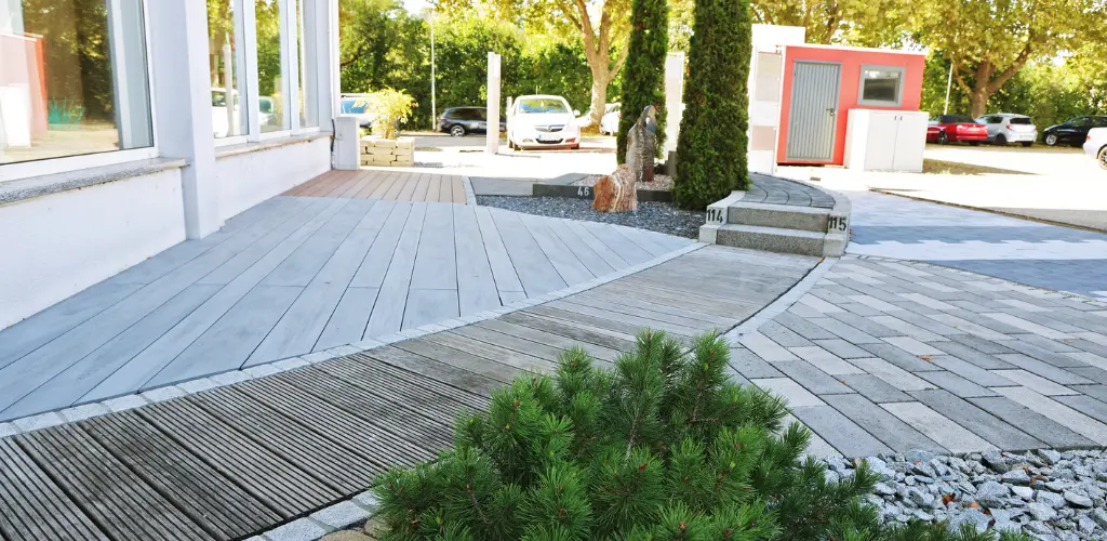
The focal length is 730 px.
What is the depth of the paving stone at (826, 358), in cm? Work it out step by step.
Edges: (789, 348), (863, 372)
Actual size ≈ 39.4 cm
Size in pixels = √((863 - 789)² + (372 - 348)²) = 78 px
Depth = focal length × actual size / size in pixels = 730 × 39.4 / 78 = 368.7 cm
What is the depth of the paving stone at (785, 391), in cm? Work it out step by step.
Edges: (752, 381), (826, 404)
Actual size ≈ 34.7 cm
Size in pixels = √((826 - 752)² + (404 - 381)²) = 77 px
Depth = focal length × actual size / size in pixels = 730 × 34.7 / 77 = 329.0 cm
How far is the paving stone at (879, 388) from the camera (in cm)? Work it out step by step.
Edges: (839, 377), (911, 398)
Actual size ≈ 34.4 cm
Size in pixels = √((911 - 839)² + (398 - 377)²) = 75 px
Depth = focal length × actual size / size in pixels = 730 × 34.4 / 75 = 334.8 cm
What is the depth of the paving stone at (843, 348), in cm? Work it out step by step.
Edges: (814, 341), (873, 356)
Actual size ≈ 32.7 cm
Size in pixels = √((873 - 814)² + (356 - 341)²) = 61 px
Depth = focal length × actual size / size in pixels = 730 × 32.7 / 61 = 391.3 cm
